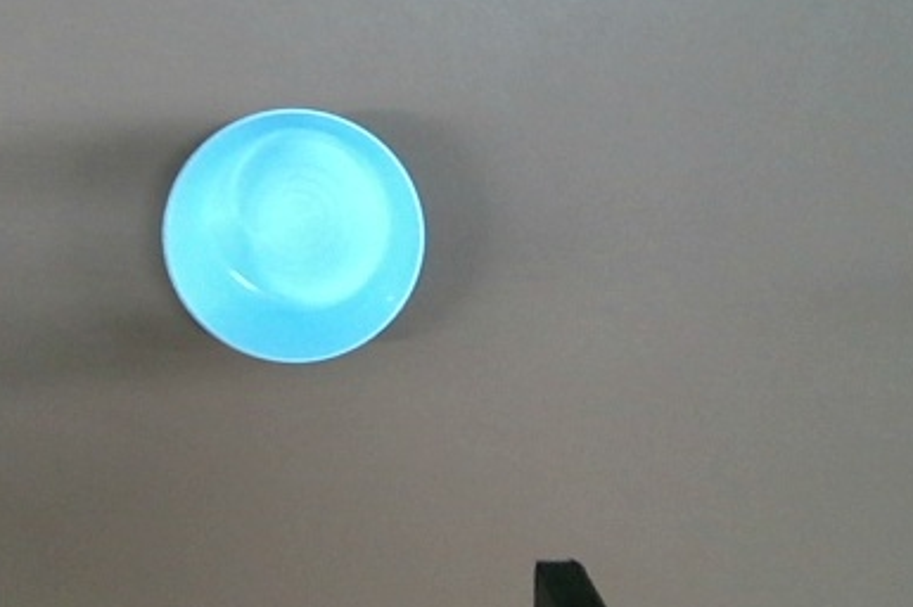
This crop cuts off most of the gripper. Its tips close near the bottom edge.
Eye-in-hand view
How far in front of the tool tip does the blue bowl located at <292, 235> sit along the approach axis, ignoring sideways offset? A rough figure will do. About 310 mm.
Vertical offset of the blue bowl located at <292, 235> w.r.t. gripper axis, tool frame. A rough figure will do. Up by 30 mm.
